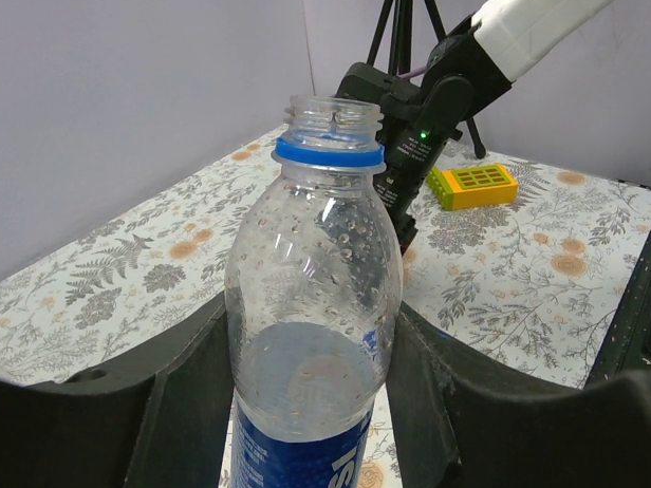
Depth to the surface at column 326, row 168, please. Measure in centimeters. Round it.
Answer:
Maybe 11 centimeters.
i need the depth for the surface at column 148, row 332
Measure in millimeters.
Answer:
The depth is 501 millimeters.
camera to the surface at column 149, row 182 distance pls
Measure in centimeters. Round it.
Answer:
75 centimeters, roughly.
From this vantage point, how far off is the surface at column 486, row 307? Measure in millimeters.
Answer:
Estimated at 485 millimeters.
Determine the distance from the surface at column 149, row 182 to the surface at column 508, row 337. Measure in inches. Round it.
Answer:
Roughly 25 inches in a straight line.
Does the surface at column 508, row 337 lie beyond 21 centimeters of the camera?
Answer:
Yes.
